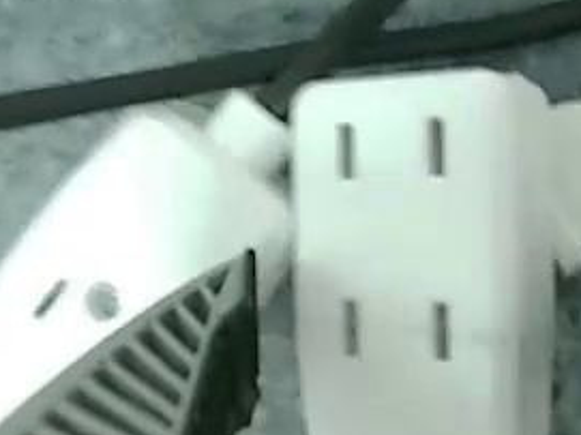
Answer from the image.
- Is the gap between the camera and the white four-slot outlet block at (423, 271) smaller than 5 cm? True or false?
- False
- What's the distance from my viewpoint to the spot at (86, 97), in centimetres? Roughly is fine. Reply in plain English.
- In camera coordinates, the spot at (86, 97) has a depth of 14 cm.
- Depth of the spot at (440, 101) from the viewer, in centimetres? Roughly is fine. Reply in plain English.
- The estimated depth of the spot at (440, 101) from the camera is 12 cm.
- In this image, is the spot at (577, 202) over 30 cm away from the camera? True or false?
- False
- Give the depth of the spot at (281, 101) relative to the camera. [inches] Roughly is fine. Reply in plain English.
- Relative to the camera, the spot at (281, 101) sits at a depth of 6 in.
